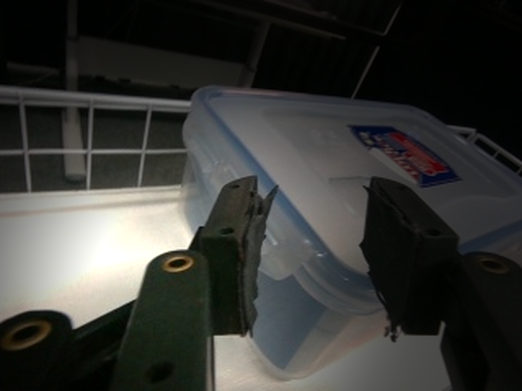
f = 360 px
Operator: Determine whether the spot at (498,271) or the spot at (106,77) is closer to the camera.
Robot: the spot at (498,271)
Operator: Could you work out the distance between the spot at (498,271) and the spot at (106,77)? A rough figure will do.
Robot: 1.7 m
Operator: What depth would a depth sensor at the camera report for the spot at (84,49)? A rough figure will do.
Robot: 1.5 m
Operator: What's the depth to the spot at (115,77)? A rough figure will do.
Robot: 1.5 m
